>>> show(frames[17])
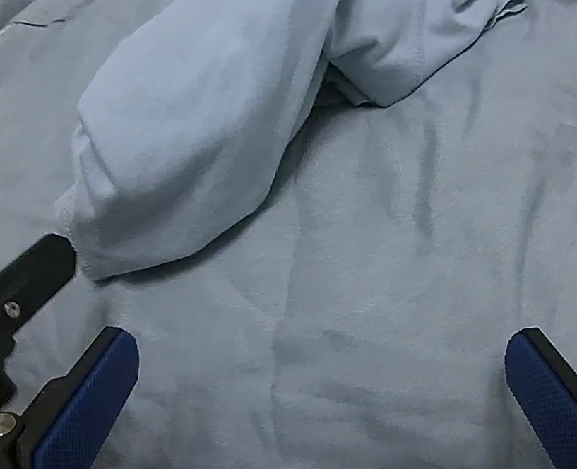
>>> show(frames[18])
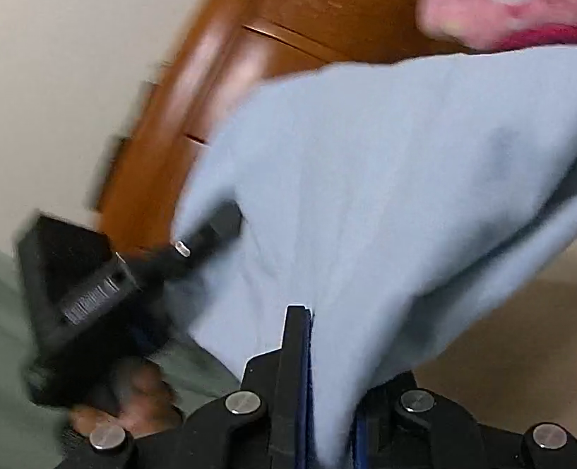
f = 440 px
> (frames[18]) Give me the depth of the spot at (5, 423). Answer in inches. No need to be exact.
36
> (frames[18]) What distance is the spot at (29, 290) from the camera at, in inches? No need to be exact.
9
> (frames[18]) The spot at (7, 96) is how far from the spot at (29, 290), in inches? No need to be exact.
38
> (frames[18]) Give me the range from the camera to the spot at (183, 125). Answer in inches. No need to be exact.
35
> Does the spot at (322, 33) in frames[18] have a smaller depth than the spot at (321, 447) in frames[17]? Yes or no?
no
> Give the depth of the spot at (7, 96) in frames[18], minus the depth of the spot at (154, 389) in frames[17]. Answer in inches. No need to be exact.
30
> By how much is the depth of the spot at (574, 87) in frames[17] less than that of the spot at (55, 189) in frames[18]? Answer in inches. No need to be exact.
33
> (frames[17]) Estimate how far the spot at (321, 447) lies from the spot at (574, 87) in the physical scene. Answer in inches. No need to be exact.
7
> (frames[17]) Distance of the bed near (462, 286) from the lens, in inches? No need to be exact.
5
